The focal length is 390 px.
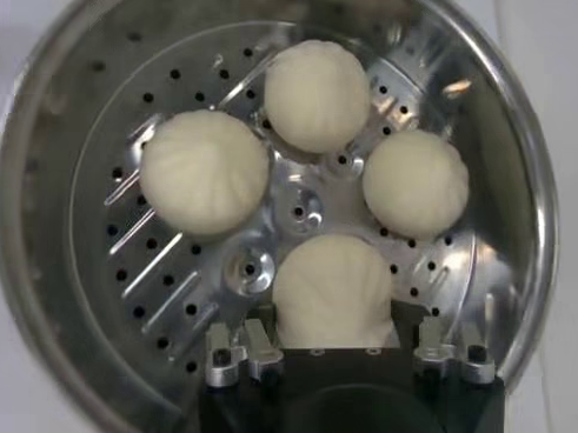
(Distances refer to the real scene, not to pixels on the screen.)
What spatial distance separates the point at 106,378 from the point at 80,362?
0.025 m

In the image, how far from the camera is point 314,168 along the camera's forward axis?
27.7 centimetres

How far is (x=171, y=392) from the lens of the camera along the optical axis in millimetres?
228

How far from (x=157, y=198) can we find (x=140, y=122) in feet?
0.235

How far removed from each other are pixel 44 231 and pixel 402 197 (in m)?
0.198

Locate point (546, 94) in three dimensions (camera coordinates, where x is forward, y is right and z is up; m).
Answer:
(0.462, 0.324, 0.153)

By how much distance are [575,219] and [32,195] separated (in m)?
0.538

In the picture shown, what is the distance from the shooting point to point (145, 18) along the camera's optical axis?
234mm

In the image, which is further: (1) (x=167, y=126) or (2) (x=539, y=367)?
(2) (x=539, y=367)

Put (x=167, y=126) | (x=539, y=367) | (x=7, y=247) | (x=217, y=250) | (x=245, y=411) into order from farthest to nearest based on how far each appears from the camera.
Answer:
1. (x=539, y=367)
2. (x=217, y=250)
3. (x=167, y=126)
4. (x=7, y=247)
5. (x=245, y=411)

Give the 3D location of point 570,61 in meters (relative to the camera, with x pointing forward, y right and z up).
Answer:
(0.472, 0.362, 0.200)

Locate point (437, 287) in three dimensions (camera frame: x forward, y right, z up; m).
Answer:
(0.274, 0.108, -0.052)

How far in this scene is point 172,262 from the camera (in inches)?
9.68

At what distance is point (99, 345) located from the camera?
21.6cm

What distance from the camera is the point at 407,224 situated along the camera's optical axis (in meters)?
0.246

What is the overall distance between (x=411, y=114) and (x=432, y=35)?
2.28 inches

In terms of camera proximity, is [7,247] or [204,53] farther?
[204,53]

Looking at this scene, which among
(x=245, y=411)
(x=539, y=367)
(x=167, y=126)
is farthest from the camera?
(x=539, y=367)

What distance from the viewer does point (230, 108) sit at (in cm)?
27.4

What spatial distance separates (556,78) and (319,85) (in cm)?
40.9

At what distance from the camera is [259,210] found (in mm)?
262

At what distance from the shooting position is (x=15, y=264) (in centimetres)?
16.8
